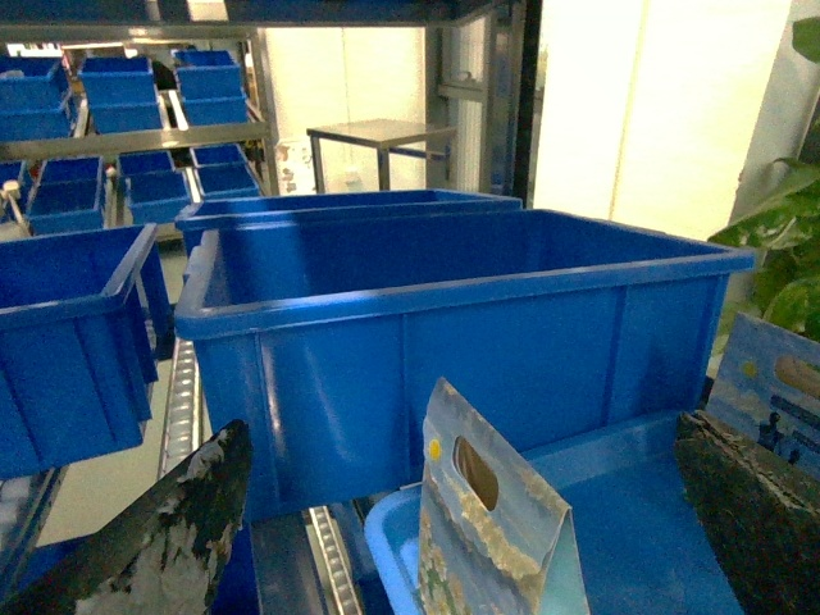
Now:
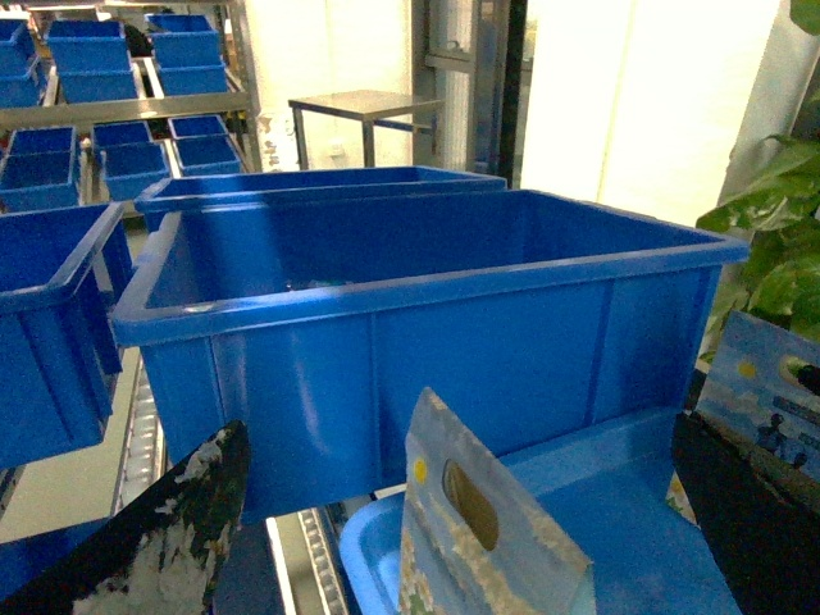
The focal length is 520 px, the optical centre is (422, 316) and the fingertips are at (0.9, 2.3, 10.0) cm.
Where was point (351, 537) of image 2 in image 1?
[376, 524]
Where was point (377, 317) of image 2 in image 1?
[407, 318]
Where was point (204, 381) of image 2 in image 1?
[252, 374]
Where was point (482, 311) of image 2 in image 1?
[503, 314]
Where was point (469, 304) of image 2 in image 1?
[491, 307]
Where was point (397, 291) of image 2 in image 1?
[426, 294]
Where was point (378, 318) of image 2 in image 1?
[408, 319]
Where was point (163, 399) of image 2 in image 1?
[214, 391]
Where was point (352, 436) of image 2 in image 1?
[382, 430]
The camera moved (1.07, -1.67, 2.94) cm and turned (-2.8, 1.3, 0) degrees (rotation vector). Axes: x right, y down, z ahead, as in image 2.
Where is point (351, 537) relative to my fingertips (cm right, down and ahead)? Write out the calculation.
Match in image 1: (376, 524)
Lens distortion: small
Corrected for the turn = (376, 524) rotated by (2.8, -1.3, 0) degrees = (365, 495)
Disparity in y = 495 - 537 = -42 px
Pixels from centre = 495 - 316 = 179 px
Depth = (focal length * move down - pixels from centre * move ahead) / disparity = (520 * (-1.67) - 179 * 2.94) / (-42) = (-868.4 - 526.26) / (-42) = -1394.66 / (-42) = 33.2 cm
Right of the camera: about -4.6 cm
Down from the camera: about 14.2 cm
From the fingertips = (right, down, depth) - fingertips = (-4.6, 14.2, 33.2) - (0.9, 2.3, 10.0) = (-5.5, 11.9, 23.2) cm
Between the fingers? no
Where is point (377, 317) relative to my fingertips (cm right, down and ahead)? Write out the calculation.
Match in image 1: (407, 318)
Lens distortion: small
Corrected for the turn = (407, 318) rotated by (2.8, -1.3, 0) degrees = (395, 293)
Disparity in y = 293 - 317 = -24 px
Pixels from centre = 293 - 316 = -23 px
Depth = (focal length * move down - pixels from centre * move ahead) / disparity = (520 * (-1.67) - (-23) * 2.94) / (-24) = (-868.4 - (-67.62)) / (-24) = -800.78 / (-24) = 33.4 cm
Right of the camera = (x - centre x) * depth / focal length = (377 - 422) * 33.4 / 520 = -2.9 cm
Down from the camera = (y - centre y) * depth / focal length = (317 - 316) * 33.4 / 520 = 0.1 cm
From the fingertips = (right, down, depth) - fingertips = (-2.9, 0.1, 33.4) - (0.9, 2.3, 10.0) = (-3.8, -2.2, 23.4) cm
Between the fingers? no
